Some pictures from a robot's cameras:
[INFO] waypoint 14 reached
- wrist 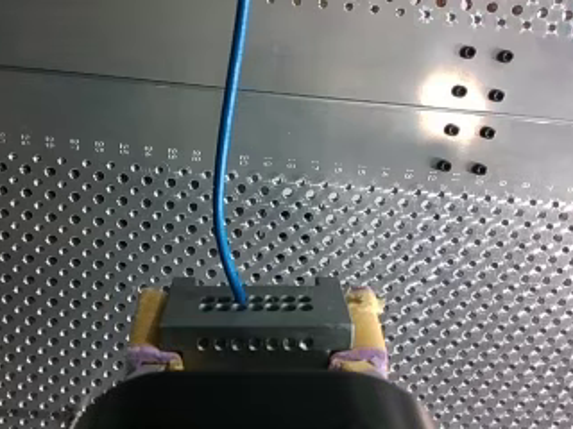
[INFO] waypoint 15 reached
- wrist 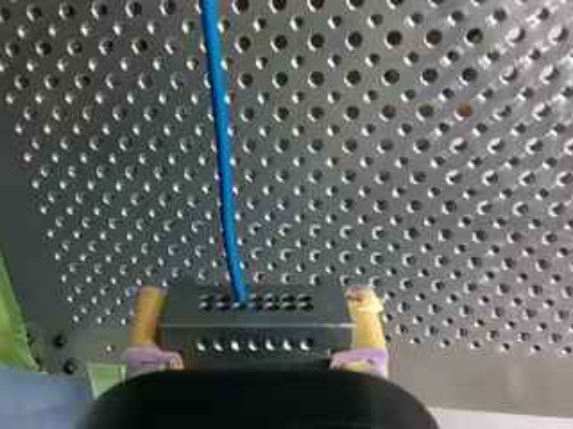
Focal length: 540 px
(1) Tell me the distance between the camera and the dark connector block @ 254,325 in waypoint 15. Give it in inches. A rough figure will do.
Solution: 4 inches
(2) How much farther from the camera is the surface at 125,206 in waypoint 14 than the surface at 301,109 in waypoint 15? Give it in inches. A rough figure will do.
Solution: 6 inches
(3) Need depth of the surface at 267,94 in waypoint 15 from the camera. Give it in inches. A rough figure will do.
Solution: 12 inches
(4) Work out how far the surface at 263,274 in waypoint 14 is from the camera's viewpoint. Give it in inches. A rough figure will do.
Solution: 19 inches
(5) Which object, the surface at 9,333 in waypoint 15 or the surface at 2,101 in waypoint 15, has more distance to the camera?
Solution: The surface at 9,333 in waypoint 15
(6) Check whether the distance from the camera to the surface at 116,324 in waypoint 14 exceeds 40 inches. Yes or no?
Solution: No
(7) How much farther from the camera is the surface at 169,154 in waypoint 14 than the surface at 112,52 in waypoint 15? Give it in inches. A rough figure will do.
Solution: 6 inches
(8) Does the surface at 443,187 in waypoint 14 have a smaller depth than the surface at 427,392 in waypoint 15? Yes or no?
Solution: No
